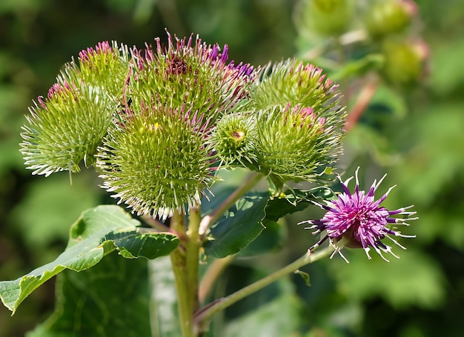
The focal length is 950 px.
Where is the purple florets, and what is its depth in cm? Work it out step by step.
Position in the image: (359, 221)
Opposite edges: (302, 222), (414, 219)
Span in pixels = √((414 - 302)² + (222 - 219)²) = 112 px
Actual span ≈ 2.9 cm
Distance from the camera = focal length · actual span / span in pixels = 950 · 2.9 / 112 = 24.6 cm
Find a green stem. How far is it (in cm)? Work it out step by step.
Position in the image: (258, 284)
Opposite edges: (194, 318), (332, 246)
Span in pixels = √((332 - 194)² + (318 - 246)²) = 156 px
Actual span ≈ 4.3 cm
Distance from the camera = focal length · actual span / span in pixels = 950 · 4.3 / 156 = 26.2 cm
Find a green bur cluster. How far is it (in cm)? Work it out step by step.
Position in the image: (184, 121)
Opposite edges: (24, 127), (342, 121)
Span in pixels = √((342 - 24)² + (127 - 121)²) = 318 px
Actual span ≈ 8.6 cm
Distance from the camera = focal length · actual span / span in pixels = 950 · 8.6 / 318 = 25.7 cm
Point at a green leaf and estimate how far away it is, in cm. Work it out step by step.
Position in the image: (258, 221)
Opposite edges: (204, 251), (326, 187)
Span in pixels = √((326 - 204)² + (251 - 187)²) = 138 px
Actual span ≈ 3.8 cm
Distance from the camera = focal length · actual span / span in pixels = 950 · 3.8 / 138 = 26.2 cm
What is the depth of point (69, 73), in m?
0.266
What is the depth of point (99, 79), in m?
0.263
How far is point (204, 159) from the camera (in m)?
0.253
